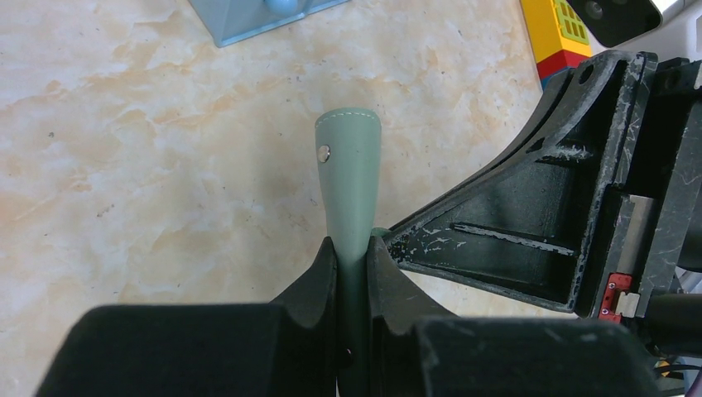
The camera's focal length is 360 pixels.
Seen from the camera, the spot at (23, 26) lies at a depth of 17.8 cm.
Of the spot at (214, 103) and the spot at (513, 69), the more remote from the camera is the spot at (513, 69).
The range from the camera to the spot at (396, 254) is 15.9 cm.
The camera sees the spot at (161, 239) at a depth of 18.8 cm.
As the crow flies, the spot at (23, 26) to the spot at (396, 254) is 21.6 cm.
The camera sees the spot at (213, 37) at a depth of 22.4 cm.
